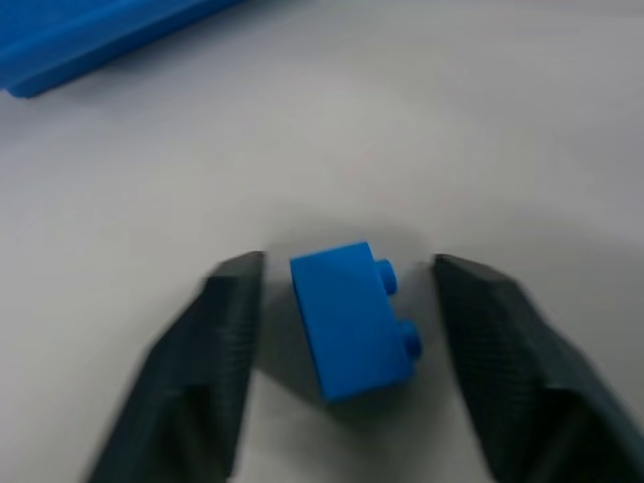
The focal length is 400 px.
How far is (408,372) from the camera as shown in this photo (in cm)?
7.9

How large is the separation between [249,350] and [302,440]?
22 millimetres

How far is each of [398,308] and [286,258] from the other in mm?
31

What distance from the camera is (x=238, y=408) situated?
0.242ft

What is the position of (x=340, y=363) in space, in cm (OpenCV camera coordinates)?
(0.4, 2.5, 8.0)

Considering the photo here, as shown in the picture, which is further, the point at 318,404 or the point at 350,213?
the point at 350,213

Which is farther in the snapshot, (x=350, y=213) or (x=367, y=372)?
(x=350, y=213)

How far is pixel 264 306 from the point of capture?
97 millimetres

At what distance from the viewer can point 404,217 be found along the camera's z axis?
4.24 inches

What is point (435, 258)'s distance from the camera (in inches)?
3.75

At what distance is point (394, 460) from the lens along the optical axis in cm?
7.9

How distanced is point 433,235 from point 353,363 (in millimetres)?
42

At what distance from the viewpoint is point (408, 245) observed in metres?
0.104

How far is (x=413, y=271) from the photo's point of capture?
0.101 meters

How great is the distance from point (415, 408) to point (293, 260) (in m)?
0.043

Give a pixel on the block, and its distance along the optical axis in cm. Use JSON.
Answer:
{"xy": [352, 323], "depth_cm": 8.6}

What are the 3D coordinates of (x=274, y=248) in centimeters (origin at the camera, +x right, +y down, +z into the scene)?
(-1.3, 0.2, 10.5)
